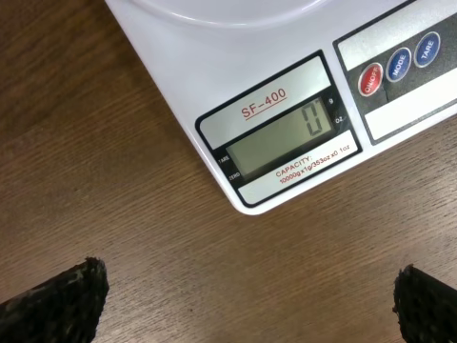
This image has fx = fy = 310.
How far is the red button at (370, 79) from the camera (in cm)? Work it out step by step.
Real size ≈ 1.6 cm
Opposite edges: (363, 95), (378, 64)
Size in the image = √((378 - 363)² + (95 - 64)²) = 34 px
Depth = focal length × real size / size in the image = 310 × 1.6 / 34 = 14.6 cm
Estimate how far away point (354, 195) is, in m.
0.18
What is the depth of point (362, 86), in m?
0.15
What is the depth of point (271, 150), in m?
0.16
